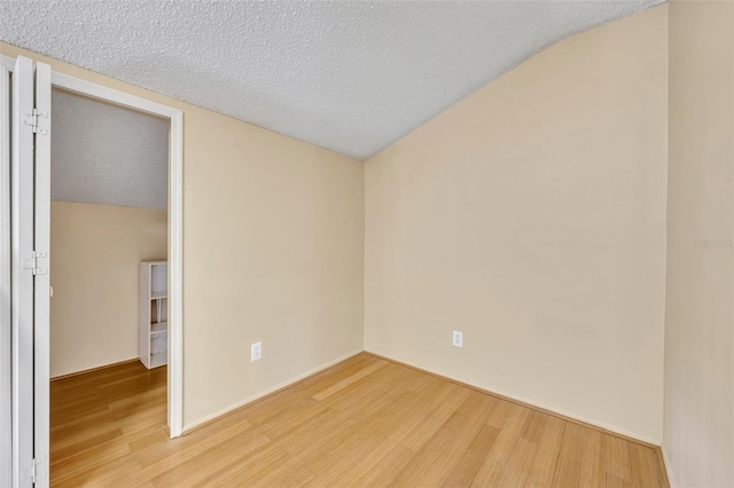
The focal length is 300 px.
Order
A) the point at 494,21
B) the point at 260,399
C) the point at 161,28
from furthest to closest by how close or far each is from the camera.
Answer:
the point at 260,399
the point at 494,21
the point at 161,28

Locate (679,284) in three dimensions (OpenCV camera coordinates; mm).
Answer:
(1380, 180, 1307)

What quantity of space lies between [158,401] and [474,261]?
237 cm

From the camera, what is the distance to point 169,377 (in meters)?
1.62

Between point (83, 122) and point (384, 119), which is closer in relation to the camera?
point (83, 122)

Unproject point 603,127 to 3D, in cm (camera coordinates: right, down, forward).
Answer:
(136, -67, 170)

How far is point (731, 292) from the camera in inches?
32.6

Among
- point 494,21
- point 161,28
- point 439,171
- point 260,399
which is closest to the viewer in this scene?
point 161,28

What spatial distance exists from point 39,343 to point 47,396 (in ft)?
0.74

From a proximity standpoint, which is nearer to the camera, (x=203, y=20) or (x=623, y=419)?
(x=203, y=20)

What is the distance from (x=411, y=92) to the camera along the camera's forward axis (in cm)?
200

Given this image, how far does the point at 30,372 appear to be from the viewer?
1.16m

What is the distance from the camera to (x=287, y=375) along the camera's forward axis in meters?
2.19

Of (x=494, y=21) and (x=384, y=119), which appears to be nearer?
(x=494, y=21)

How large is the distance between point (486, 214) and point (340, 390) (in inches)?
64.8

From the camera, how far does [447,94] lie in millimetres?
2125

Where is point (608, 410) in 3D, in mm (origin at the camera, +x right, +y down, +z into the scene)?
(1379, 953, 1689)

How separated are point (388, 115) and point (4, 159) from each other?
6.49 feet

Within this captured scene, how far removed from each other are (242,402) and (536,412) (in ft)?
6.14

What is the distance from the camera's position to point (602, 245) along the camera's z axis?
1.70 meters

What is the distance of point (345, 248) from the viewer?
8.73ft

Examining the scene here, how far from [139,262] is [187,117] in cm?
175

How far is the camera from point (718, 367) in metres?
0.89
